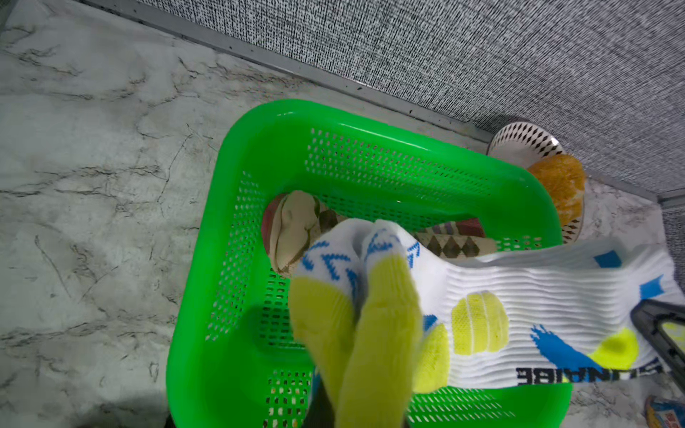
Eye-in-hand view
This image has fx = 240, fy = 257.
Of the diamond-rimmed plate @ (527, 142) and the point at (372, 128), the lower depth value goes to the point at (372, 128).
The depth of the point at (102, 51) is 0.257 metres.
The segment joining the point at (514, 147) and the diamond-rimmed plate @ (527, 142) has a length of 0.024 metres.
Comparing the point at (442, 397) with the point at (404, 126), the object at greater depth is the point at (404, 126).
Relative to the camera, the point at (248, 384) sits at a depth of 0.202 metres.
